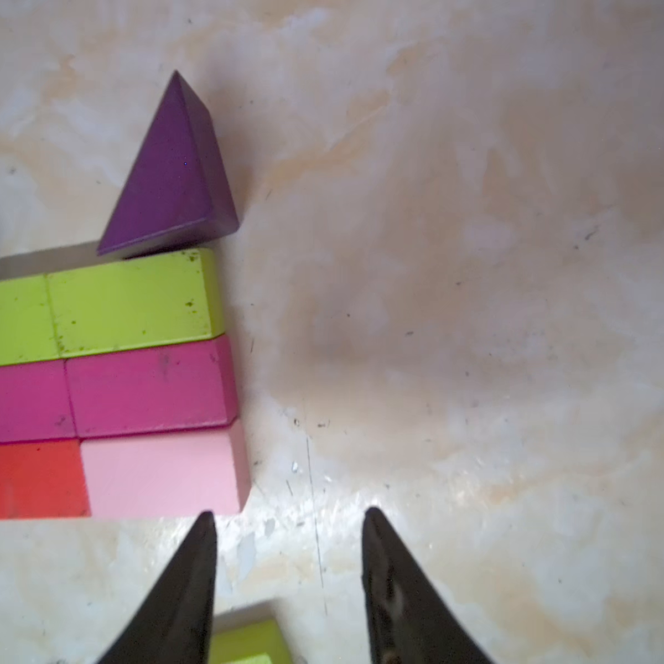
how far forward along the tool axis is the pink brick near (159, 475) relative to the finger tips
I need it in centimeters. 3.9 cm
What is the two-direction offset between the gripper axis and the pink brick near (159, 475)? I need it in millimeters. left 47 mm, then down 21 mm
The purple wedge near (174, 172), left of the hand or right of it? left
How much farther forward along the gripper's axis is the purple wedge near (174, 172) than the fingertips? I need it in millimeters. 57 mm
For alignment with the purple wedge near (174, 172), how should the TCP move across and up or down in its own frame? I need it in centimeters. left 3.4 cm, then up 7.7 cm
